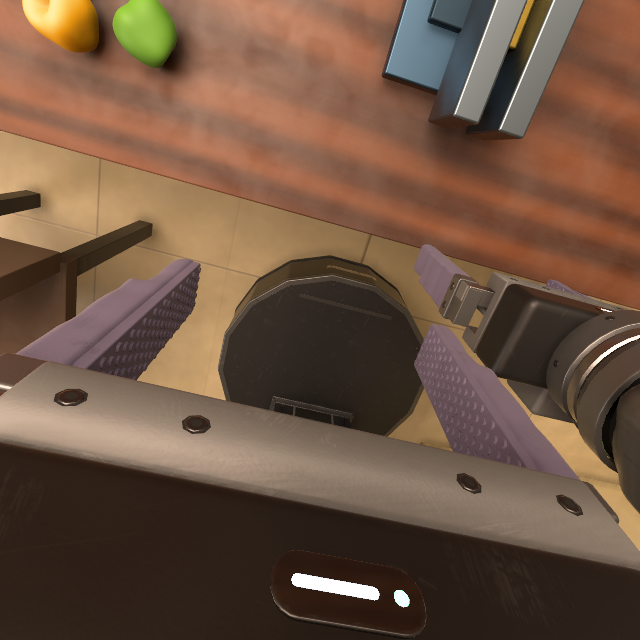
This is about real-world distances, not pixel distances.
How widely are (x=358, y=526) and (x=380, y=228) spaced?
0.35 meters

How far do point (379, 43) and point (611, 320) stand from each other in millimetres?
277

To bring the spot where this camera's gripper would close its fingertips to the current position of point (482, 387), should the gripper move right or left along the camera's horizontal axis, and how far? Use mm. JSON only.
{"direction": "right", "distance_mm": 60}

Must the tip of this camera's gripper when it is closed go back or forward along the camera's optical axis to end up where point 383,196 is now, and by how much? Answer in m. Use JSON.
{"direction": "forward", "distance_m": 0.180}

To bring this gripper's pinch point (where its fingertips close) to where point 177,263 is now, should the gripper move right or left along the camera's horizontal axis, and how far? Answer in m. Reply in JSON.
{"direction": "left", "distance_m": 0.057}

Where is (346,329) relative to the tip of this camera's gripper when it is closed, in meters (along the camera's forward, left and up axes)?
(0.846, -0.074, -0.027)

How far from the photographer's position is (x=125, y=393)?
6.8cm

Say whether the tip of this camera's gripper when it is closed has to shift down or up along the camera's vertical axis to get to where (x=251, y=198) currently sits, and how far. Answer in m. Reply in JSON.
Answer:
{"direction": "up", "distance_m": 0.113}

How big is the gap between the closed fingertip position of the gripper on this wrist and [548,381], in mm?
130

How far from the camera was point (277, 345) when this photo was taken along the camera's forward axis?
1.05 metres

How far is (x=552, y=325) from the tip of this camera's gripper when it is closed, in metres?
0.12

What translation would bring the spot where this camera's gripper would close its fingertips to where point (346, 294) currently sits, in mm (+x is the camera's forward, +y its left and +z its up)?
(806, -71, 64)

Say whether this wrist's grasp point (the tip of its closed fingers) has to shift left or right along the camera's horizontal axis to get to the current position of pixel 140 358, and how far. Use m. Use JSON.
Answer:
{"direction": "left", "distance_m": 0.054}

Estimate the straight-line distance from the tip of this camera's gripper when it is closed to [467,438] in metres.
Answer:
0.09

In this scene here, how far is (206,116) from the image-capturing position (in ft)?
1.11

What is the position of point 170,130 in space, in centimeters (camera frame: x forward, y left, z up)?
(34.1, 13.2, 16.7)

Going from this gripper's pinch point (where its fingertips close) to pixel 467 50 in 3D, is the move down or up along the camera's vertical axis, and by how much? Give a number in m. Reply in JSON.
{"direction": "up", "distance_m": 0.183}

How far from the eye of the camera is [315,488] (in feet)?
0.20

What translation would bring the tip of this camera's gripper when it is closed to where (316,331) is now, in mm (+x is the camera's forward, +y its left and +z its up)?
(847, 6, -32)

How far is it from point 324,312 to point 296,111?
0.69m
